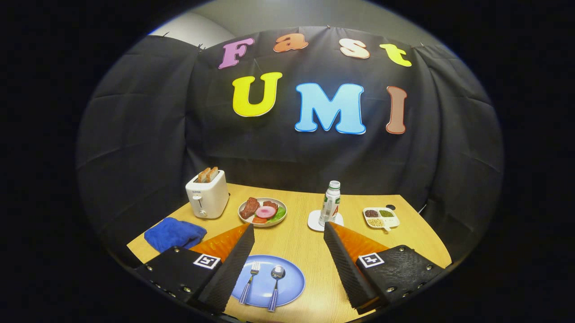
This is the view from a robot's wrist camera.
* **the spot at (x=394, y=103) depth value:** 564mm
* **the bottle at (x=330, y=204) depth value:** 470mm
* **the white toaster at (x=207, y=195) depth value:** 483mm
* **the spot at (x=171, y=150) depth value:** 865mm
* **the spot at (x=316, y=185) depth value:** 798mm
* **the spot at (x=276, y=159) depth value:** 806mm
